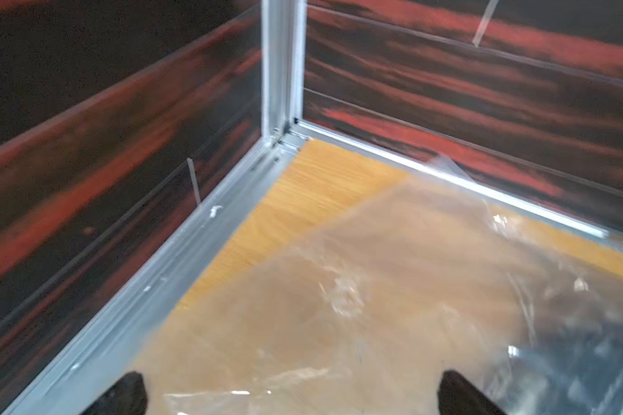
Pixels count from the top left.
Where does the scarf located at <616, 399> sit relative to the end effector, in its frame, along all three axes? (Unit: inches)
right: 10.9, down: 6.2, forward: 3.8
